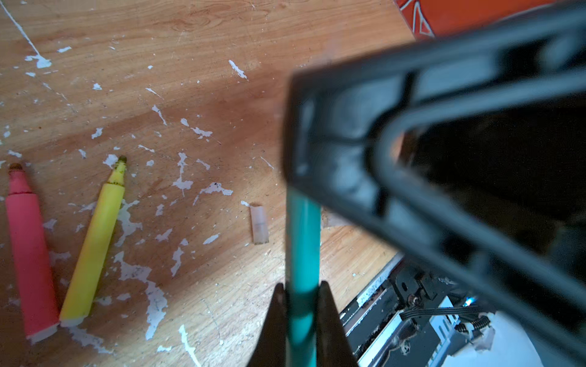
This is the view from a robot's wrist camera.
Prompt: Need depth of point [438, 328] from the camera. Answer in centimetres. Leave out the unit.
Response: 27.2

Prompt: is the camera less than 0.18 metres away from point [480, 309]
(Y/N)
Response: N

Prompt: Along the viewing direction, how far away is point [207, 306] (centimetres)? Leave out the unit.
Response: 18.8

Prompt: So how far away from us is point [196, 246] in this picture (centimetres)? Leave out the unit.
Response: 19.6

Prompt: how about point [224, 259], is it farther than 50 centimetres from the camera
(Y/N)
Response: N

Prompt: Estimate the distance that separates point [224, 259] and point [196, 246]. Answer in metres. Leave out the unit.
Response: 0.029

